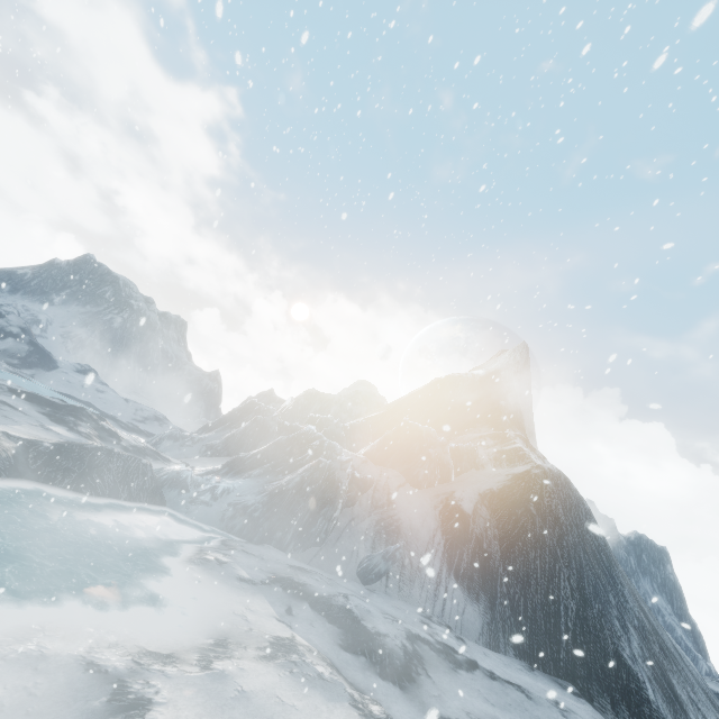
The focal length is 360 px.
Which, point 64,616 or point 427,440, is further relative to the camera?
point 427,440

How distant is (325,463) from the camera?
1941 centimetres

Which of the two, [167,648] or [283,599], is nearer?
[167,648]

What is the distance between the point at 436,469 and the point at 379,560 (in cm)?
894

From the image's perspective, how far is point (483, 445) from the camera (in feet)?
103

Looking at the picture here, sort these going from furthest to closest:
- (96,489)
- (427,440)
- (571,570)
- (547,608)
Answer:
1. (427,440)
2. (571,570)
3. (547,608)
4. (96,489)

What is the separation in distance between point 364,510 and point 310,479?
389cm

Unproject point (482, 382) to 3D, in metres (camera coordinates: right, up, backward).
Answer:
(16.45, -3.08, -48.06)

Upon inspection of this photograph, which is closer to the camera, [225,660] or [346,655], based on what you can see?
[225,660]

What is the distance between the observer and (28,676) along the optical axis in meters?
4.05

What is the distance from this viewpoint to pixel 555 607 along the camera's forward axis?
16.8 metres

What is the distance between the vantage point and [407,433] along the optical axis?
26.4m

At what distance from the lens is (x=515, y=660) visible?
14609mm

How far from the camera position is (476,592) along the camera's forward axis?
654 inches

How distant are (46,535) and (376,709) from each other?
786 cm

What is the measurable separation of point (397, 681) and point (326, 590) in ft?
11.6

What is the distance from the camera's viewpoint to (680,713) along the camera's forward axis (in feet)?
48.4

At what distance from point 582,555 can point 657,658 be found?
184 inches

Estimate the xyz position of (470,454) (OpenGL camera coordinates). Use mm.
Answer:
(8547, -7332, -27766)

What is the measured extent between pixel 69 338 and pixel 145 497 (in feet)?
289

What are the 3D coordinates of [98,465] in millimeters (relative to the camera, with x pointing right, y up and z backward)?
(-8764, -3562, -12062)

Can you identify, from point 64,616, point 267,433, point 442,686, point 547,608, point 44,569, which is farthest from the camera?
point 267,433

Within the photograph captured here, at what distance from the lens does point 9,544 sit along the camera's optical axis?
7043 millimetres
